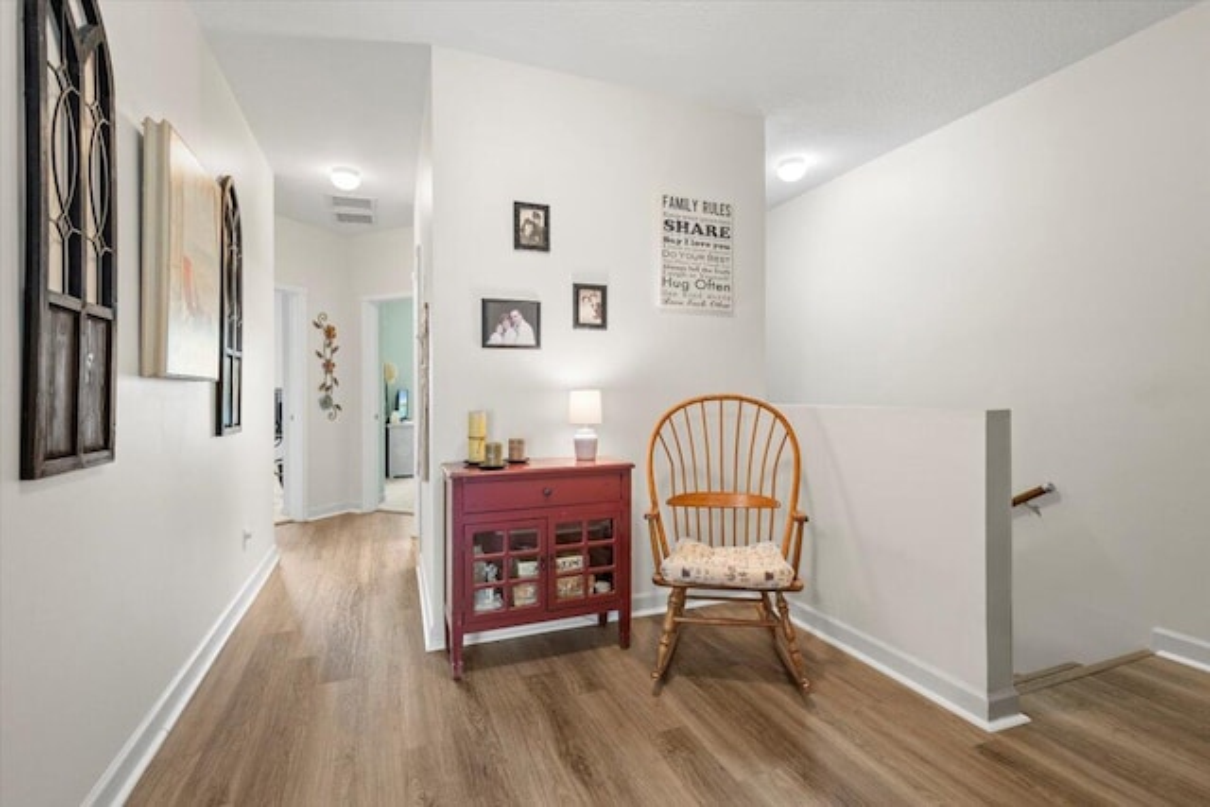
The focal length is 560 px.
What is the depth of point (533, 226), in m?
2.68
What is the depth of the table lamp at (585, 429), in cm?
251.4
